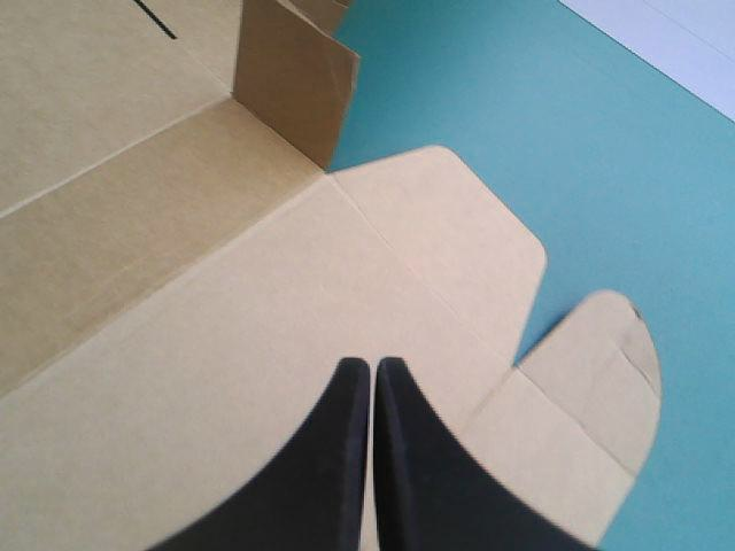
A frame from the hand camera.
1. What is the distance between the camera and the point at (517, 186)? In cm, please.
Roughly 43.8 cm from the viewpoint.
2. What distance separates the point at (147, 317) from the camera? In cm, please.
It's roughly 31.9 cm from the lens.
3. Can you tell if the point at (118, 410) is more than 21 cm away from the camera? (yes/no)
Yes.
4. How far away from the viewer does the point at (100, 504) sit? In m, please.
Looks like 0.274 m.
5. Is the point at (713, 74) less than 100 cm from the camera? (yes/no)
Yes.
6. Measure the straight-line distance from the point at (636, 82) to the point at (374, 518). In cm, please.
I get 45.4 cm.
